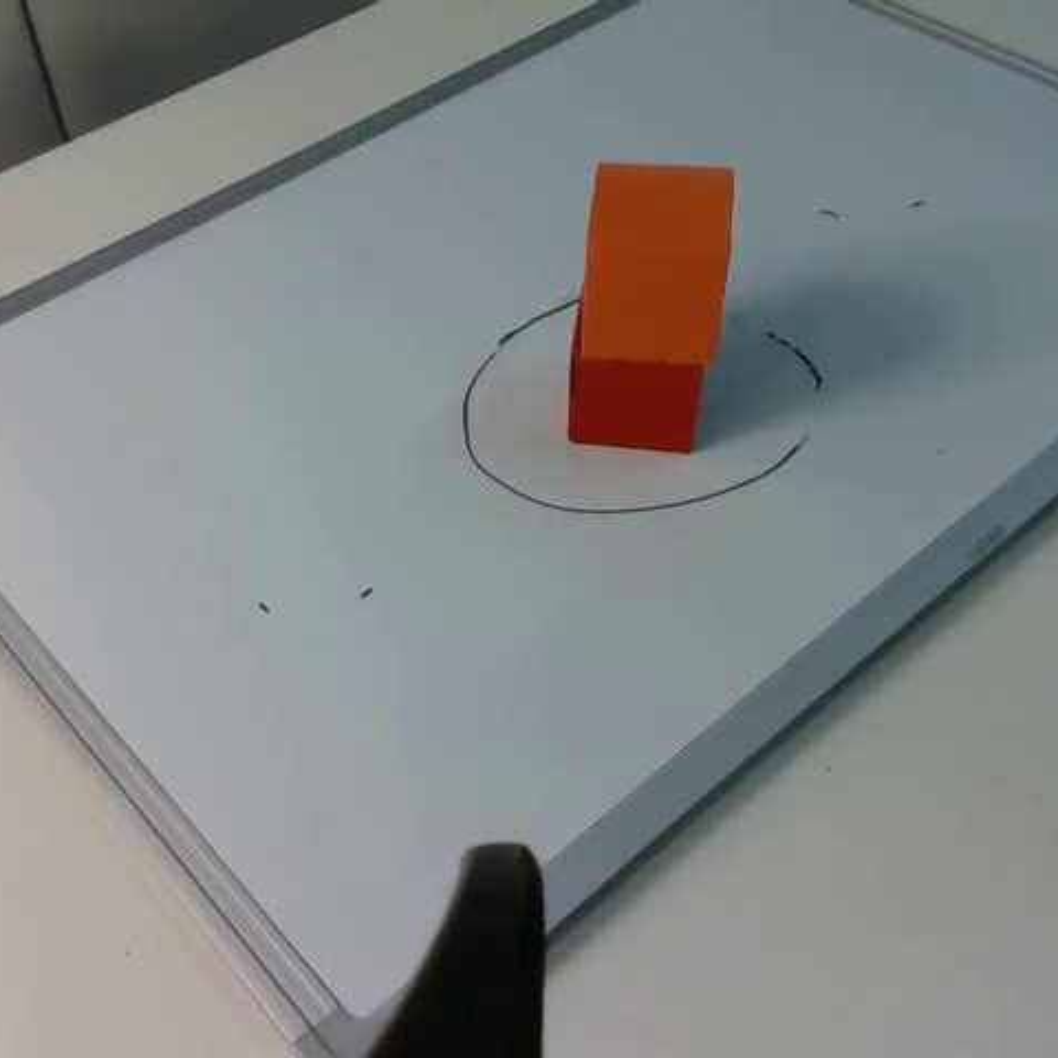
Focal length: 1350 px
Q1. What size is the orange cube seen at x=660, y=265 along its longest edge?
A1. 4.3 inches.

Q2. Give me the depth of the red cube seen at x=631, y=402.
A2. 20.4 inches.

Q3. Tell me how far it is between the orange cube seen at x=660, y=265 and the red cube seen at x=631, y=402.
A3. 2.4 inches.

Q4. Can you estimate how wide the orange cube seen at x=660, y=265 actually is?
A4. 2.0 inches.

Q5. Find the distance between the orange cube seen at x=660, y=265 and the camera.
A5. 18.7 inches.

